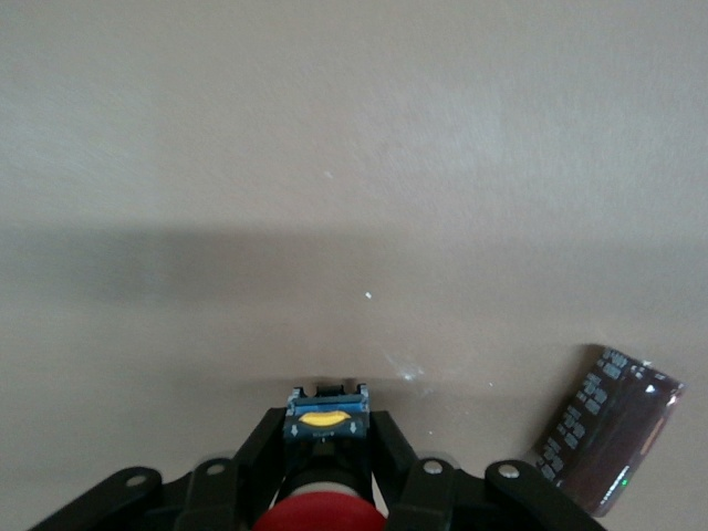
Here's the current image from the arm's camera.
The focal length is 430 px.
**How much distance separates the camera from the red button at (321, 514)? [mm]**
The depth is 102 millimetres.

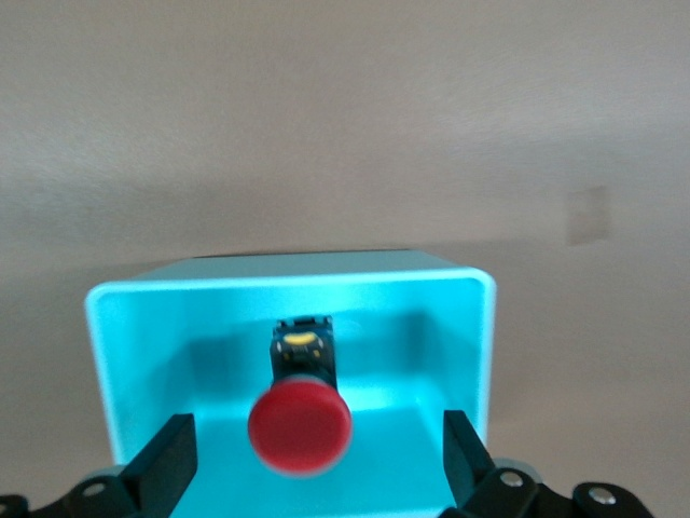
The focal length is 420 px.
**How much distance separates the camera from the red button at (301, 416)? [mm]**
The depth is 149 millimetres.

